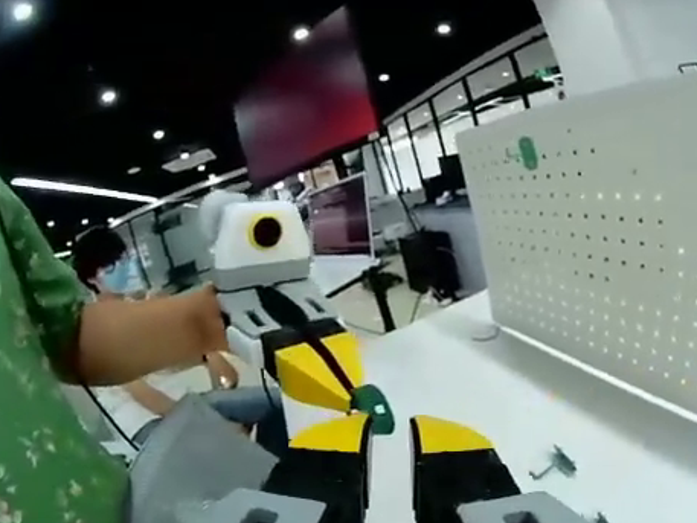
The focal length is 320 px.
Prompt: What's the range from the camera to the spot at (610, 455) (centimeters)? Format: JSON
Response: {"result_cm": 21.0}

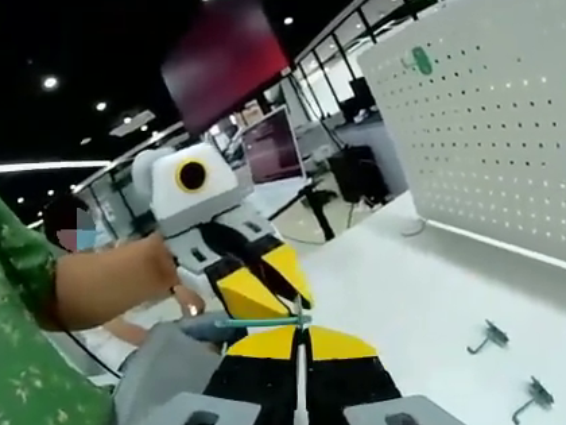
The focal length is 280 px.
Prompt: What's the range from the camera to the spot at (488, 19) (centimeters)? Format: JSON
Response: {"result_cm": 19.6}

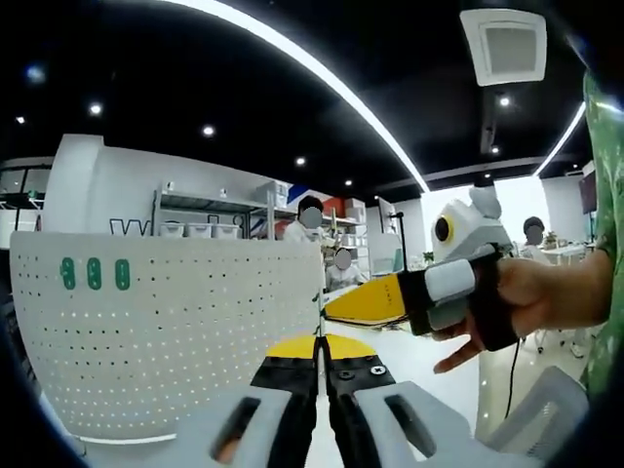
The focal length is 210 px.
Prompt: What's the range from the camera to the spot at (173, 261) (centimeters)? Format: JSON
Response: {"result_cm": 26.2}

